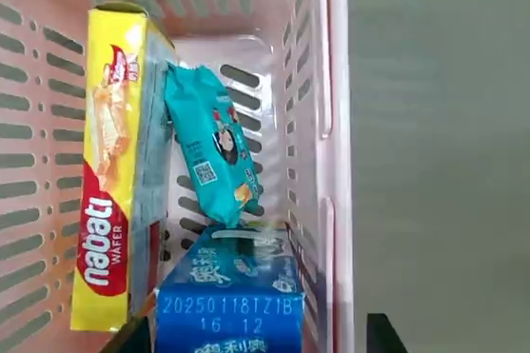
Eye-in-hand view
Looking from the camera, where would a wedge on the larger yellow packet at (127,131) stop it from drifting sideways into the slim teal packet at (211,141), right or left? right
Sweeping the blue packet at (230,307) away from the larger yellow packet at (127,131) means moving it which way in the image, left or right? right
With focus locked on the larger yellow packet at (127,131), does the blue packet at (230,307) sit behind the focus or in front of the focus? in front of the focus
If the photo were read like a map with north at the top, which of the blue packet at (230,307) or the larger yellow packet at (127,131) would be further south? the blue packet
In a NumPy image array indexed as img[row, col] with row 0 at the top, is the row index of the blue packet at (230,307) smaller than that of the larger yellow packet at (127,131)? no
